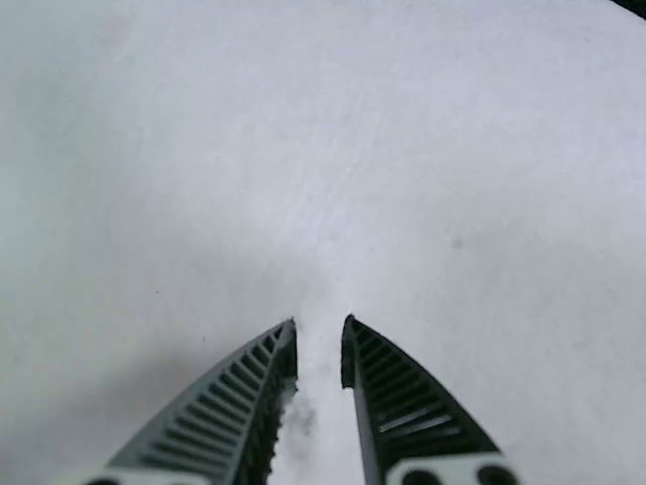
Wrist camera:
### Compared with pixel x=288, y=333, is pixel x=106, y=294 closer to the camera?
no

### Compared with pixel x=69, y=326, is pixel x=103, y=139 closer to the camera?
no

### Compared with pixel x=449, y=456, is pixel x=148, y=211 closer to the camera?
no

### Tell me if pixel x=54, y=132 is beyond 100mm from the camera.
yes

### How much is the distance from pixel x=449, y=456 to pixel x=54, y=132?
168mm

